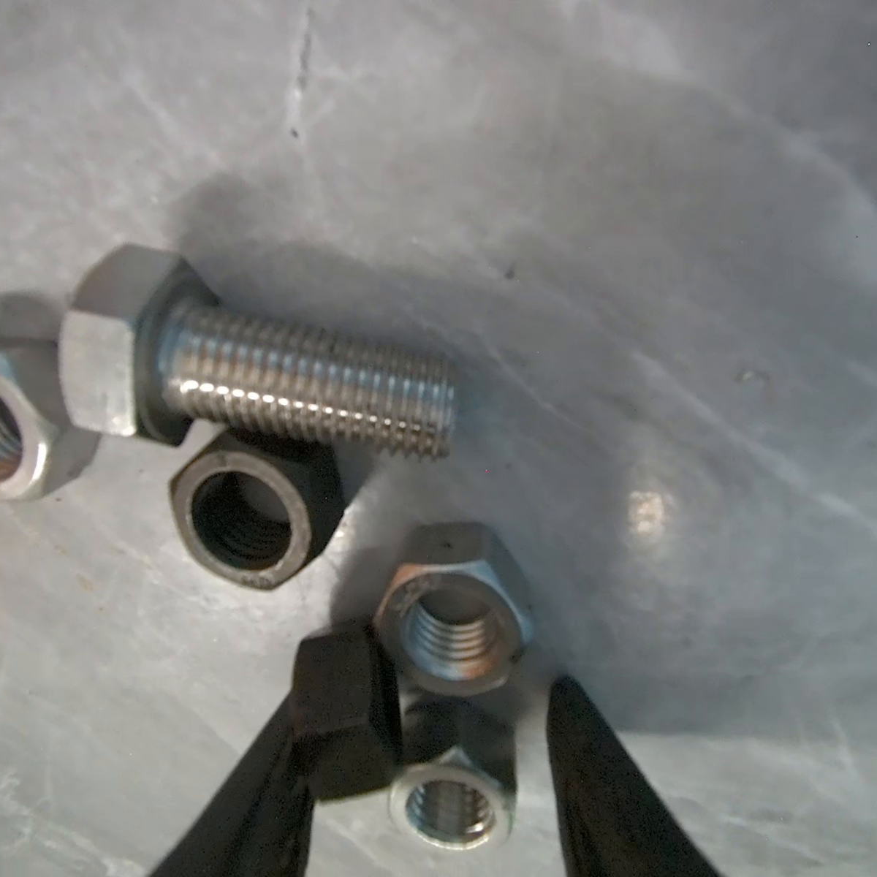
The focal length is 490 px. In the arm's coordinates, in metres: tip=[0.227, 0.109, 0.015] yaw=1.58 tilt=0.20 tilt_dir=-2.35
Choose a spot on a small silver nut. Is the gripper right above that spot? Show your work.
Small silver nut: pixel (451, 805)
Going straight down, the gripper lands at: (429, 707)
Offset right in the picture: about 0.005 m
Offset up in the picture: about -0.017 m
Picture right, in the arm's axes = (cos(yaw), sin(yaw)) = (cos(1.58), sin(1.58)) = (-0.009, 1.000)
Picture up, in the arm's axes = (-sin(yaw), cos(yaw)) = (-1.000, -0.009)
Move = offset right * picture right + offset up * picture up = 0.005 * (-0.009, 1.000) + (-0.017) * (-1.000, -0.009) = (0.017, 0.005) m
New position = tip + move = (0.227, 0.109) + (0.017, 0.005) = (0.244, 0.114) m
Distance to move = sqrt(0.017^2 + 0.005^2) = 0.018 m
Lined up (within 0.02 m)? 0.018 < 0.02, so yes
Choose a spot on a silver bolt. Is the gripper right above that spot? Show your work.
Silver bolt: pixel (281, 371)
Going straight down, the gripper lands at: (429, 707)
Offset right in the picture: about -0.018 m
Offset up in the picture: about 0.063 m
Picture right, in the arm's axes = (cos(yaw), sin(yaw)) = (cos(1.58), sin(1.58)) = (-0.009, 1.000)
Picture up, in the arm's axes = (-sin(yaw), cos(yaw)) = (-1.000, -0.009)
Move = offset right * picture right + offset up * picture up = -0.018 * (-0.009, 1.000) + 0.063 * (-1.000, -0.009) = (-0.063, -0.019) m
New position = tip + move = (0.227, 0.109) + (-0.063, -0.019) = (0.164, 0.090) m
Distance to move = sqrt((-0.063)^2 + (-0.019)^2) = 0.066 m
Lined up (within 0.02 m)? 0.066 >= 0.02, so no
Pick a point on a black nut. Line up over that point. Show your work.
Black nut: pixel (348, 713)
Going straight down, the gripper lands at: (429, 707)
Offset right in the picture: about -0.011 m
Offset up in the picture: about 0.014 m
Picture right, in the arm's axes = (cos(yaw), sin(yaw)) = (cos(1.58), sin(1.58)) = (-0.009, 1.000)
Picture up, in the arm's axes = (-sin(yaw), cos(yaw)) = (-1.000, -0.009)
Move = offset right * picture right + offset up * picture up = -0.011 * (-0.009, 1.000) + 0.014 * (-1.000, -0.009) = (-0.014, -0.011) m
New position = tip + move = (0.227, 0.109) + (-0.014, -0.011) = (0.213, 0.098) m
Distance to move = sqrt((-0.014)^2 + (-0.011)^2) = 0.018 m
Lined up to begin with (within 0.02 m)? 0.018 < 0.02, so yes
